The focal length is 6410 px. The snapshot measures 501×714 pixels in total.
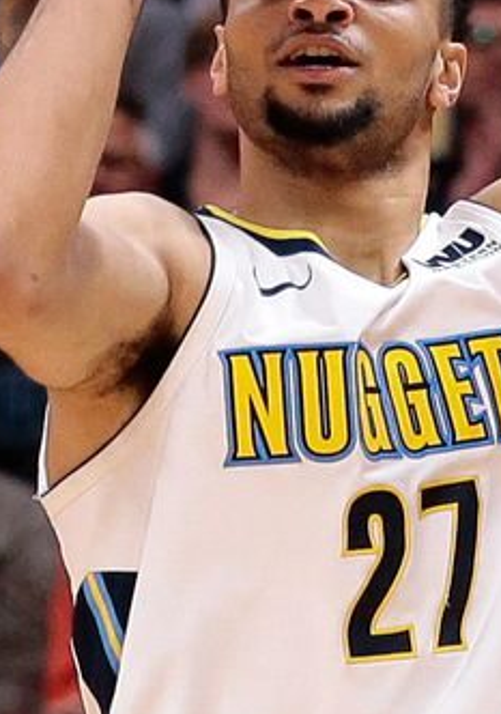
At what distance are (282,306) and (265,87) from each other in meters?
0.39

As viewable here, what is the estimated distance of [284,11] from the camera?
7678mm

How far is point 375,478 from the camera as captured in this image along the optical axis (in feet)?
23.4

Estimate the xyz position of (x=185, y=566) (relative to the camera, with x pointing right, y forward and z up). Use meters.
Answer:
(-0.07, 7.08, -0.23)

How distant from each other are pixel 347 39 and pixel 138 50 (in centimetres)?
1175

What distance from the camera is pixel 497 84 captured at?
17242 mm

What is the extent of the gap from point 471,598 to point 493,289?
1.90ft

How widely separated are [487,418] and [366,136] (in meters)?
0.47

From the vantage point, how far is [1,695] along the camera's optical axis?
15193mm

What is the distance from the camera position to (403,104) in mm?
7688

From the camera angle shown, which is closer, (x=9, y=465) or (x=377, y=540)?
(x=377, y=540)

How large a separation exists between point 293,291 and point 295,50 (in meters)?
0.35

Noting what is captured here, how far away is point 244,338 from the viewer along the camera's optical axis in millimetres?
7278

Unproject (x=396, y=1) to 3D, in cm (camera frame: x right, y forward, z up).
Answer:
(18, 776, 43)

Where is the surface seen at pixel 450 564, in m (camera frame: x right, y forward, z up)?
(0.22, 7.18, -0.23)

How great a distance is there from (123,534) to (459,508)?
38 cm

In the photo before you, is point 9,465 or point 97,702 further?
point 9,465

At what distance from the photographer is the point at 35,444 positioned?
17176mm

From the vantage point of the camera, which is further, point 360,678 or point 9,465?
point 9,465

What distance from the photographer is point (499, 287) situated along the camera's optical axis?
7.66 meters

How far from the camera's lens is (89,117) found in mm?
6953
